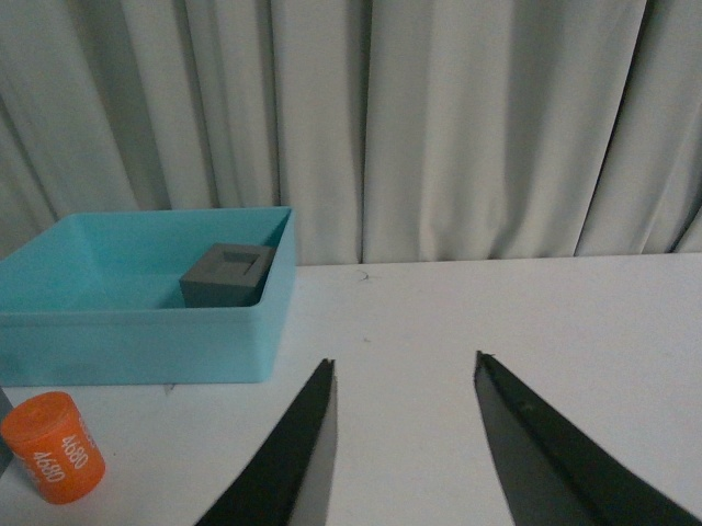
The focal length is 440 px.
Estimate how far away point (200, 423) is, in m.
0.42
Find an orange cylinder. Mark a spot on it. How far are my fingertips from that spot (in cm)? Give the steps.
Where the fingertips would meet: at (385, 366), depth ≈ 10.0 cm
Orange cylinder: at (52, 447), depth ≈ 32.4 cm
Ahead = object depth − fingertip depth = 32.4 − 10.0 = 22.4 cm
Right of the fingertips ≈ -23.2 cm
Down from the fingertips ≈ 11.2 cm
Distance = √(ahead² + right² + down²) = √(22.4² + (-23.2)² + 11.2²) = 34.1 cm
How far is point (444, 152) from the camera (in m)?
0.58
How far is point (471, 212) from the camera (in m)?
0.62
